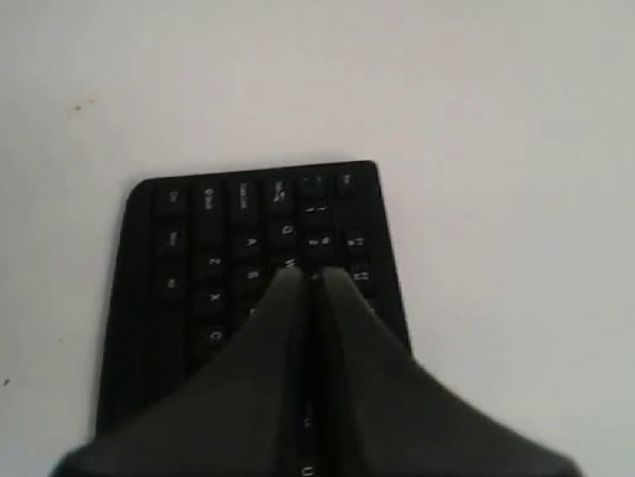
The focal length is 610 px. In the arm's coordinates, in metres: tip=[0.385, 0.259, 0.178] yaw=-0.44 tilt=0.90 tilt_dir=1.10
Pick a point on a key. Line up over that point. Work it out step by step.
Key: pixel (243, 200)
Spot straight below the gripper: (280, 460)
Error right in the image ≈ -0.024 m
Error up in the image ≈ 0.124 m
Image right, in the arm's axes = (cos(yaw), sin(yaw)) = (cos(-0.44), sin(-0.44)) = (0.905, -0.426)
Image up, in the arm's axes = (-sin(yaw), cos(yaw)) = (0.426, 0.905)
Move = error right × image right + error up × image up = -0.024 × (0.905, -0.426) + 0.124 × (0.426, 0.905) = (0.031, 0.122) m
Target = tip + move = (0.385, 0.259) + (0.031, 0.122) = (0.416, 0.381) m
Length of the move = √(0.031² + 0.122²) = 0.126 m
Lined up already (within 0.02 m)? 0.126 ≥ 0.02, so no
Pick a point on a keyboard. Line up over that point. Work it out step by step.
Keyboard: pixel (207, 239)
Spot straight below the gripper: (280, 460)
Error right in the image ≈ -0.042 m
Error up in the image ≈ 0.101 m
Image right, in the arm's axes = (cos(yaw), sin(yaw)) = (cos(-0.44), sin(-0.44)) = (0.905, -0.426)
Image up, in the arm's axes = (-sin(yaw), cos(yaw)) = (0.426, 0.905)
Move = error right × image right + error up × image up = -0.042 × (0.905, -0.426) + 0.101 × (0.426, 0.905) = (0.005, 0.109) m
Target = tip + move = (0.385, 0.259) + (0.005, 0.109) = (0.390, 0.368) m
Length of the move = √(0.005² + 0.109²) = 0.109 m
Lined up already (within 0.02 m)? 0.109 ≥ 0.02, so no
